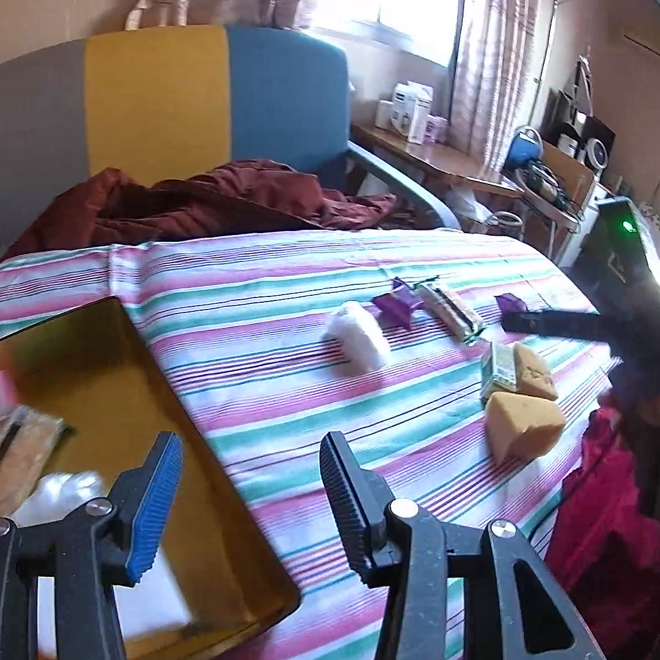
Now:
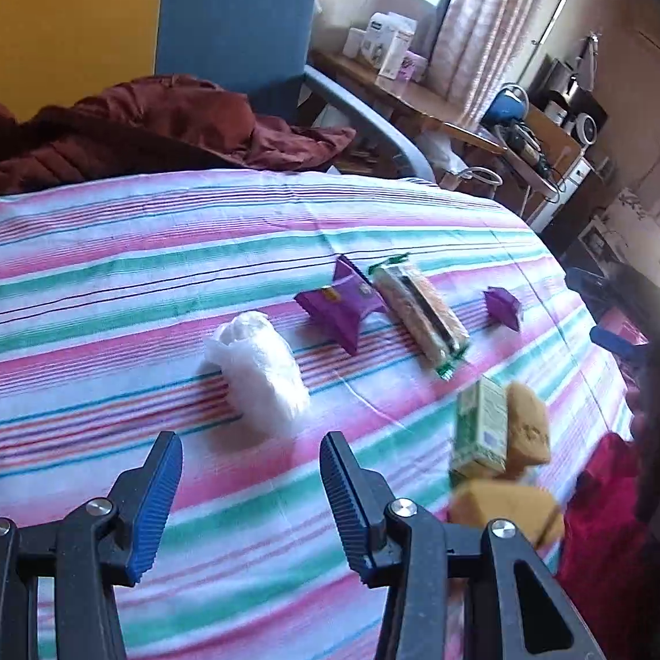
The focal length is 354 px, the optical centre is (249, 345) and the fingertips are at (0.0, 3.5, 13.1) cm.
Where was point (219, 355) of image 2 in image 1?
[336, 324]
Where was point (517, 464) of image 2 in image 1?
[527, 391]
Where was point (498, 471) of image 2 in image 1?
[512, 390]
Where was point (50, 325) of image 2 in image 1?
[225, 313]
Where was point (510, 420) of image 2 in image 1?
[517, 364]
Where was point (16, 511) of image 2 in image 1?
[222, 407]
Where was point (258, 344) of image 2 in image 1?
[358, 319]
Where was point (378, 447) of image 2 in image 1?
[431, 381]
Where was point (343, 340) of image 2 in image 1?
[402, 324]
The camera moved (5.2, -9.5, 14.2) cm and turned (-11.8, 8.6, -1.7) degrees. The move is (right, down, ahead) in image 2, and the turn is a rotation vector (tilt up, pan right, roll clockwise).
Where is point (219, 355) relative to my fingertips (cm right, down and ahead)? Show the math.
Match in image 1: (336, 324)
Lens distortion: small
With the camera's turn undone = (336, 324) rotated by (11.8, -8.6, 1.7) degrees = (285, 252)
Disparity in y = 252 - 355 = -103 px
Pixels from centre = 252 - 345 = -93 px
Depth = (focal length × move down - pixels from centre × move ahead) / disparity = (354 × (-9.5) - (-93) × 14.2) / (-103) = (-3363 - (-1320.6)) / (-103) = -2042.4 / (-103) = 19.8 cm
Right of the camera = (x - centre x) × depth / focal length = (219 - 249) × 19.8 / 354 = -1.7 cm
Down from the camera = (y - centre y) × depth / focal length = (355 - 345) × 19.8 / 354 = 0.6 cm
From the fingertips = (right, down, depth) - fingertips = (-1.7, 0.6, 19.8) - (0.0, 3.5, 13.1) = (-1.7, -2.9, 6.7) cm
Between the fingers? no
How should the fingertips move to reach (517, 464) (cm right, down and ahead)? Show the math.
Match in image 1: (527, 391)
Lens distortion: too large to triangulate
Depth ≈ 20.1 cm
Right of the camera ≈ 20.4 cm
Down from the camera ≈ 9.1 cm
From the fingertips = (right, down, depth) - fingertips = (20.4, 9.1, 20.1) - (0.0, 3.5, 13.1) = (20.4, 5.6, 7.0) cm
Between the fingers? no
